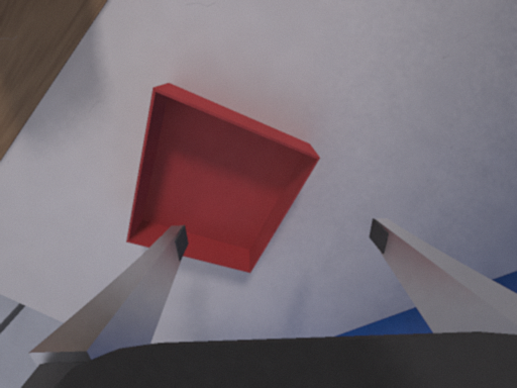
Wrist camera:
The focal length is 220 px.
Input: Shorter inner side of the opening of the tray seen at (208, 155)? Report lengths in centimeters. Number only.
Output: 10
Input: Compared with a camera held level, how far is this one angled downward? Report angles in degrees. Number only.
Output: 59
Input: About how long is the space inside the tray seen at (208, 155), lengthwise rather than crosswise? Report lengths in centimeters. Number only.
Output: 12
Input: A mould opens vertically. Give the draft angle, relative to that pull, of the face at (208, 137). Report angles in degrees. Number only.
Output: 90
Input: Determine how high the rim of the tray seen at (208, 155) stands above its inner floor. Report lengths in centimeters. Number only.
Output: 3
